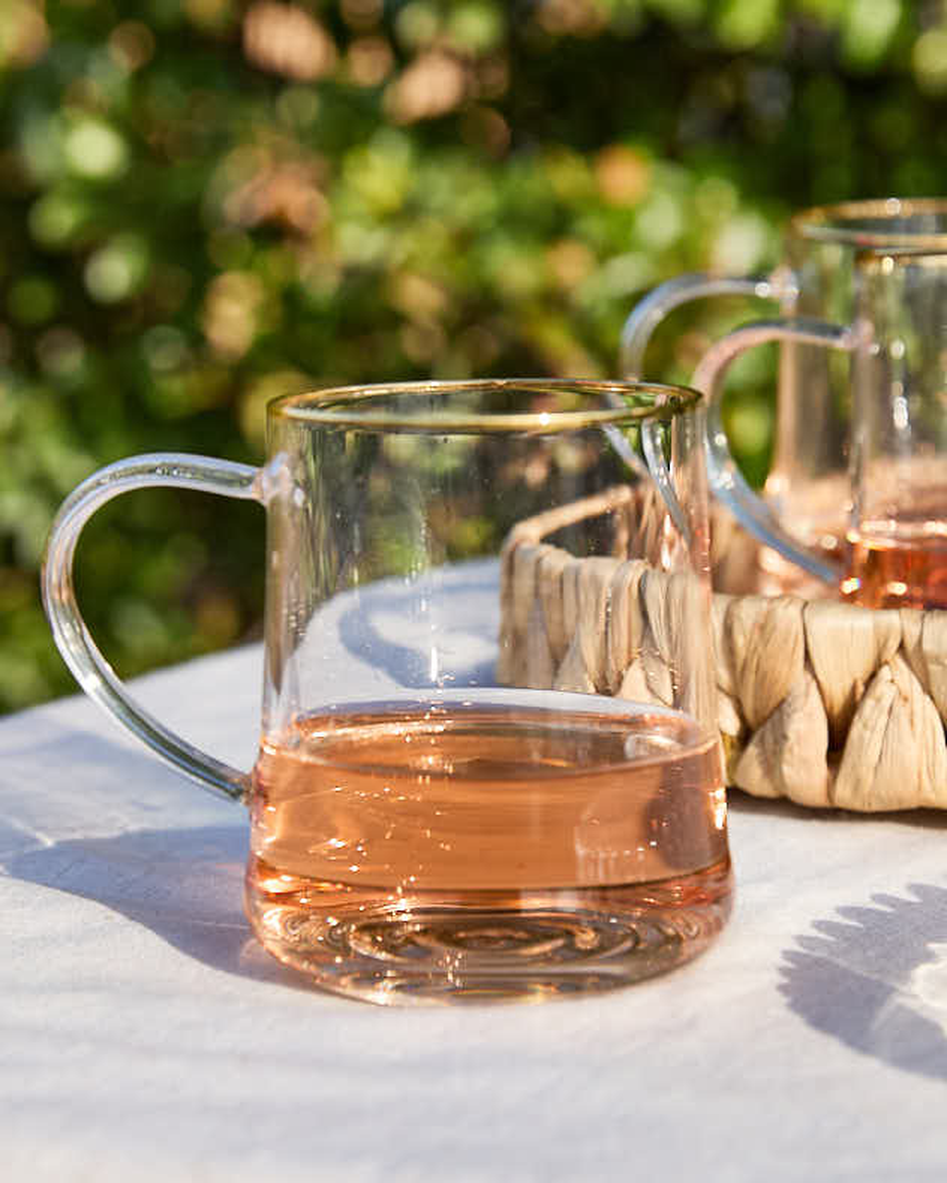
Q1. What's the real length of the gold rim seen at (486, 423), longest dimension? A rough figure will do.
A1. 8 centimetres.

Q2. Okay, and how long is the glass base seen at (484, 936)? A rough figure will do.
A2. 8 centimetres.

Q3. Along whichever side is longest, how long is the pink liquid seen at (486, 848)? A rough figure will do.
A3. 8 centimetres.

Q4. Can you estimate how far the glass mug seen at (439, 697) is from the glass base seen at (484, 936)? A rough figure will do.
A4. 4 centimetres.

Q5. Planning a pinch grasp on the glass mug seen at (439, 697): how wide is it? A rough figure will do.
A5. 11 centimetres.

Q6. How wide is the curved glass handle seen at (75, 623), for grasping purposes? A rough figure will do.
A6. 5 centimetres.

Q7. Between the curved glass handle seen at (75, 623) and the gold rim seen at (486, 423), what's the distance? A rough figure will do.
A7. 10 centimetres.

